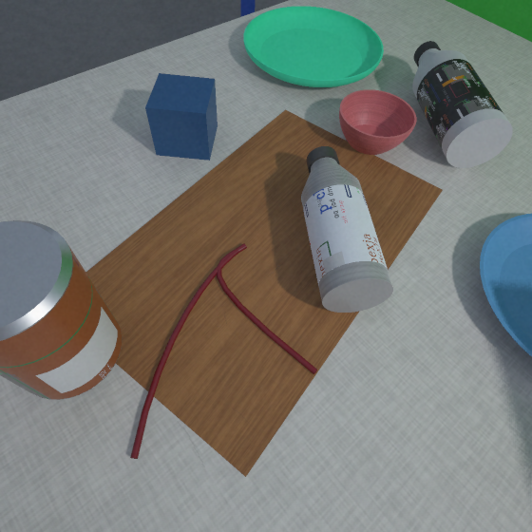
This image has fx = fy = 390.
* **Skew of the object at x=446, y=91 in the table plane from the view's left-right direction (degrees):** 85
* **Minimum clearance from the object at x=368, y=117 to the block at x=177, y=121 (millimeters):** 131
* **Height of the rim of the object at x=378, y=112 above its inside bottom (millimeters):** 33
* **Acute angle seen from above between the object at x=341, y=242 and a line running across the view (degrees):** 84
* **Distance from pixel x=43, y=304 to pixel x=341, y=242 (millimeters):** 198
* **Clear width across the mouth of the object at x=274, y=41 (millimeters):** 179
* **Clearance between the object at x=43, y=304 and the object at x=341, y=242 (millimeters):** 152
